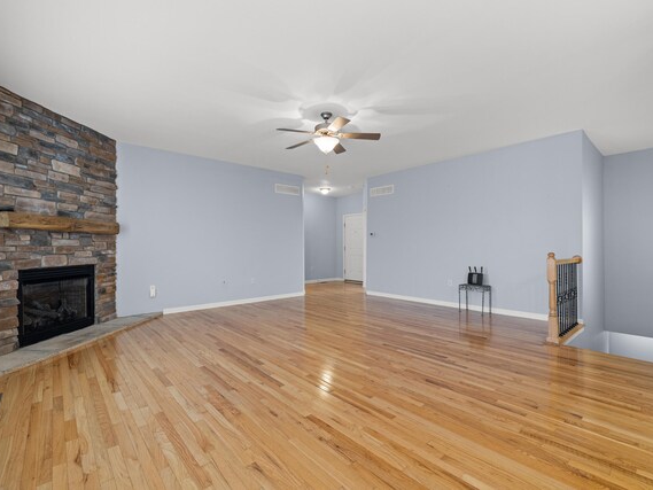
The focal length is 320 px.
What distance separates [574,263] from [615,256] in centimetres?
215

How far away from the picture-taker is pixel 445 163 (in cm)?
603

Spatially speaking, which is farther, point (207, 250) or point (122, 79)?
point (207, 250)

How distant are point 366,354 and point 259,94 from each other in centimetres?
290

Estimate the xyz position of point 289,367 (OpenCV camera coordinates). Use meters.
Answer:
(-0.34, 1.13, 2.92)

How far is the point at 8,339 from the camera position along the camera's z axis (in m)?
3.13

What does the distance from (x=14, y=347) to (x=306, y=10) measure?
4187mm

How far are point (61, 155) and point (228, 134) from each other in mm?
2042

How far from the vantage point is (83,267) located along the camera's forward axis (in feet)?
13.6

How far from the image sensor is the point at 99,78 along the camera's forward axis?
295 cm

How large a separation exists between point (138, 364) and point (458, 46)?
12.9 ft

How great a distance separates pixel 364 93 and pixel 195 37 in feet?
5.43

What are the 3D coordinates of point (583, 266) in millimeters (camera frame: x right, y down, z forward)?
(3647, 310, 4688)

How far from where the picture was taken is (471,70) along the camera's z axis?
292 centimetres

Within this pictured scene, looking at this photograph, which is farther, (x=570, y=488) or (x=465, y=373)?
(x=465, y=373)

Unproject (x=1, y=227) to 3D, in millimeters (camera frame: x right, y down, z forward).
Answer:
(-3240, -172, 3065)

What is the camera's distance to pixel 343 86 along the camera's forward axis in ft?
10.3

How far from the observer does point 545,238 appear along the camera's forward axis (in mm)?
4884

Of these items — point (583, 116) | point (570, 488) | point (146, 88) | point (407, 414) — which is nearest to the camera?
point (570, 488)

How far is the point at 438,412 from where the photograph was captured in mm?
2168

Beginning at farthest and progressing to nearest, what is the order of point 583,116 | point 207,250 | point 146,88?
point 207,250, point 583,116, point 146,88

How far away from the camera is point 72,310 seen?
403cm
